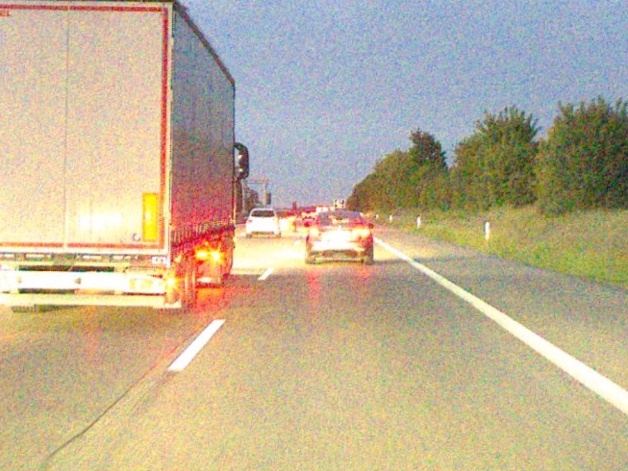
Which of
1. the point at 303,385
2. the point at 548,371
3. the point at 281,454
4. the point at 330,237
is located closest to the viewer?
the point at 281,454

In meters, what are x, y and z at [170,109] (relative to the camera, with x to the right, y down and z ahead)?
(-1.62, -1.37, 17.64)

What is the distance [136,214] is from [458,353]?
3.96 metres

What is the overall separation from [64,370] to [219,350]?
2.42 metres

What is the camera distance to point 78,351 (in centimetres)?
1718

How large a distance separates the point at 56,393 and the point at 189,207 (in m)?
8.72

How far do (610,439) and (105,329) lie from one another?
10.0 metres

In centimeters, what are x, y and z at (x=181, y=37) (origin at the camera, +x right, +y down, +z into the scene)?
(-166, -237, 1946)

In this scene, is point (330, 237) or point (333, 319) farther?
point (330, 237)

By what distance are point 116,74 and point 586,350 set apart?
5.98m

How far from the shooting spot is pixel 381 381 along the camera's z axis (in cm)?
1389

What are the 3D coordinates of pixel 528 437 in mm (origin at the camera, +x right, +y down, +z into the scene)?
(1431, 1286, 10341)

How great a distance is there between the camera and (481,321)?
21.0 m

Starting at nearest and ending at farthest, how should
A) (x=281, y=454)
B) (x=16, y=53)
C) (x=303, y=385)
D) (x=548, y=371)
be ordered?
(x=281, y=454), (x=303, y=385), (x=548, y=371), (x=16, y=53)

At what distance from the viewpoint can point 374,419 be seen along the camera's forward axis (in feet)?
37.0

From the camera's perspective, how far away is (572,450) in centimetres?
984

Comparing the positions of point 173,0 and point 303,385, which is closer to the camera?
point 303,385

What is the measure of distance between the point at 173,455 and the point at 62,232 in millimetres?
8180

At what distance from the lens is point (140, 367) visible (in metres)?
14.8

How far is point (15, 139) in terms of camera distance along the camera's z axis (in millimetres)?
17447

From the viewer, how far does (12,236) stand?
17.5 metres

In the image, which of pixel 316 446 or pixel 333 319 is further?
pixel 333 319

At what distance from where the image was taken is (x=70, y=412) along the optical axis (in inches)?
457
